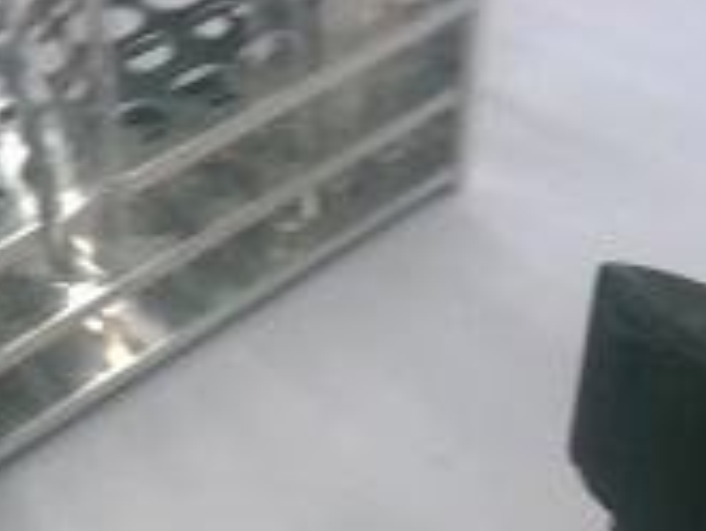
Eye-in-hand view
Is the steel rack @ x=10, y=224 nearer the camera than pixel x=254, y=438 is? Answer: yes
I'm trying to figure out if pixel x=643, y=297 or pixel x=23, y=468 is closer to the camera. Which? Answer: pixel x=643, y=297
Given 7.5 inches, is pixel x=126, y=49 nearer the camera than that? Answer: no
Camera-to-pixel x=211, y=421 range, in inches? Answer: 10.0 inches or so.
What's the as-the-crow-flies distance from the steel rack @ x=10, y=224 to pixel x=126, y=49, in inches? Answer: Best guess: 2.9 inches.
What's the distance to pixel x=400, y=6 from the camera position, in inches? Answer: I'd say 10.5 inches.
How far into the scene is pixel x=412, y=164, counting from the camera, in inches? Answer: Close to 12.2 inches.
